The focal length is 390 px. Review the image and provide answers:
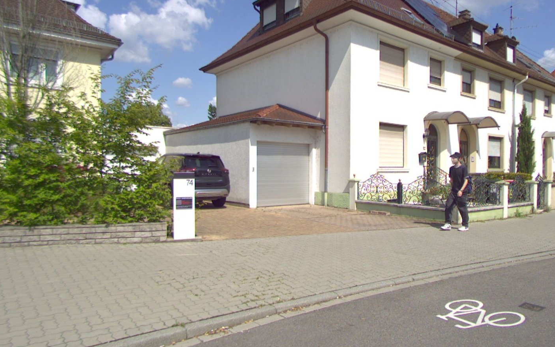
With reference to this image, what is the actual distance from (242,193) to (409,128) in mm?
6796

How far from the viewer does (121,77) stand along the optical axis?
23.5 feet

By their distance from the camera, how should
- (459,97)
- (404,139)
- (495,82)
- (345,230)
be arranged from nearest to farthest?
1. (345,230)
2. (404,139)
3. (459,97)
4. (495,82)

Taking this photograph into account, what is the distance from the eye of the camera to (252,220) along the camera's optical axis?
9803mm

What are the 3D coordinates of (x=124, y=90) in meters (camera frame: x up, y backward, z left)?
(1.43, -7.16, 2.72)

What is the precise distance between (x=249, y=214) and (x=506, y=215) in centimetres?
730

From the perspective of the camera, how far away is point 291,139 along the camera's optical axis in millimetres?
13450

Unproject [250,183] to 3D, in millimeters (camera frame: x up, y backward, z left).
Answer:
(-304, -12534, 855)

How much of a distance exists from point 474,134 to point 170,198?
15.3 meters

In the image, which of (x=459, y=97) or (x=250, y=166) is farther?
(x=459, y=97)

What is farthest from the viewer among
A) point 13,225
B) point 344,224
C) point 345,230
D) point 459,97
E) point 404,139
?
point 459,97

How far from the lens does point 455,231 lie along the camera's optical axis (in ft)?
28.3

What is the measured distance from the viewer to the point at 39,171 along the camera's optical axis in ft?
22.2

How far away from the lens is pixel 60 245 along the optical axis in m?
6.42

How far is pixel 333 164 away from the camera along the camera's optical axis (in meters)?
13.4

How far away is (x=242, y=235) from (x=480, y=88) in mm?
15124

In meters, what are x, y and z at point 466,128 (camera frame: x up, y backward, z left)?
(2.01, -17.50, -8.70)

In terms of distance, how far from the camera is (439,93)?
15711 mm

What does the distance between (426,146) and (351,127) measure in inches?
170

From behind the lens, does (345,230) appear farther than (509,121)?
No

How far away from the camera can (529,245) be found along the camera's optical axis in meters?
7.45

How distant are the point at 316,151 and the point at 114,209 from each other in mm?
8530

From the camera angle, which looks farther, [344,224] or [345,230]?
[344,224]
